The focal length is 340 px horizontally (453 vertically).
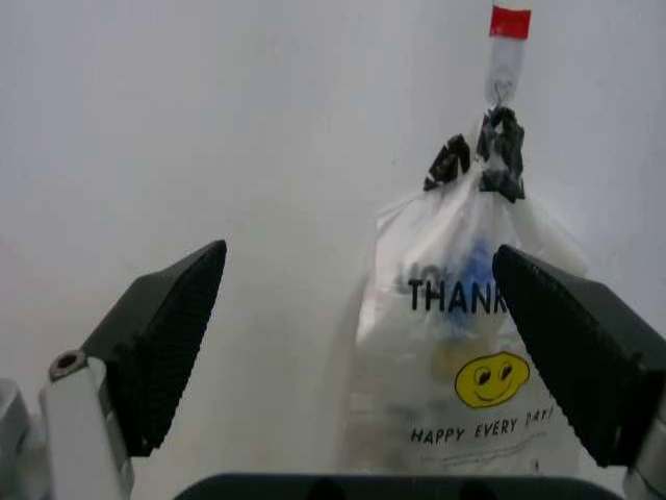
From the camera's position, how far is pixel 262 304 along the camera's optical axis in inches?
17.56

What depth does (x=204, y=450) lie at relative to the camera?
48.3 cm

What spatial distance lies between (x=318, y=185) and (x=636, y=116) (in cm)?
43.5

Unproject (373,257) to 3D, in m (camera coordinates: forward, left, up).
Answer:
(0.446, -0.055, -0.005)

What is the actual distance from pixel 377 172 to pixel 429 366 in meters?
0.197

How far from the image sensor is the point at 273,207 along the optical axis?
42.1 centimetres

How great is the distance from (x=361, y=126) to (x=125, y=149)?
27.7cm

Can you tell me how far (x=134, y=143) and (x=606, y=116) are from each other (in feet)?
1.962

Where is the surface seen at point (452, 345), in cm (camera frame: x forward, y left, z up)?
(43.0, -15.4, -8.8)

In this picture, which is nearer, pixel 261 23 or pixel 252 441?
pixel 261 23

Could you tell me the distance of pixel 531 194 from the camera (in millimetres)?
457

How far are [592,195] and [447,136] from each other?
0.227 m

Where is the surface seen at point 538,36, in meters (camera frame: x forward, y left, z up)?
(0.414, -0.256, 0.200)

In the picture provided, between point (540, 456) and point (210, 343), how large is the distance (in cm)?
47.3

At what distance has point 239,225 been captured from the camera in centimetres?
42.1

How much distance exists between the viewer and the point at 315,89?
397 millimetres

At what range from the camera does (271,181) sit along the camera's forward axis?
0.414m

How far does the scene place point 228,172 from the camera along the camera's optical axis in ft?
1.329

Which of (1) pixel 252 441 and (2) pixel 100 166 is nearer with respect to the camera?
(2) pixel 100 166

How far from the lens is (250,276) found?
1.431ft
